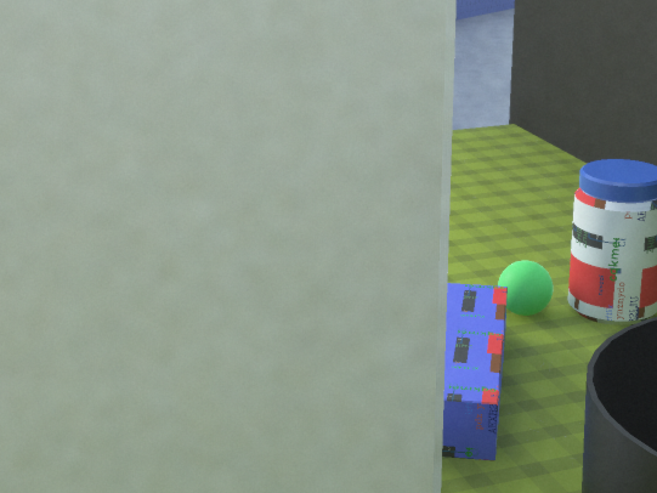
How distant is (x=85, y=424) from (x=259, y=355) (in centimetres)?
8.4

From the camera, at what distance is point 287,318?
0.59 metres

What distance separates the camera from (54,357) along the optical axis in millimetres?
562

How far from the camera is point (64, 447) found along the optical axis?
0.58m

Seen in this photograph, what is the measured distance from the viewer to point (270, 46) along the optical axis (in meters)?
0.54

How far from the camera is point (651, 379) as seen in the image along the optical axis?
2.240 feet

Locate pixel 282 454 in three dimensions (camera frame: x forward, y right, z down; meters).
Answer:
(0.615, -0.022, 0.100)

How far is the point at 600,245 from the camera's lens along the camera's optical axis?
92.0 centimetres

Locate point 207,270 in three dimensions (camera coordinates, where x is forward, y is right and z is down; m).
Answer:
(0.570, -0.054, 0.011)

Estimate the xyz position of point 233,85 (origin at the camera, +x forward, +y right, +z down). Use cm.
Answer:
(54.4, -4.1, -6.9)

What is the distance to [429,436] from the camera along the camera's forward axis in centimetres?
63.8

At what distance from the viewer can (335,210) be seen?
0.58m

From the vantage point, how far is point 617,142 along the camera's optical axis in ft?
4.13
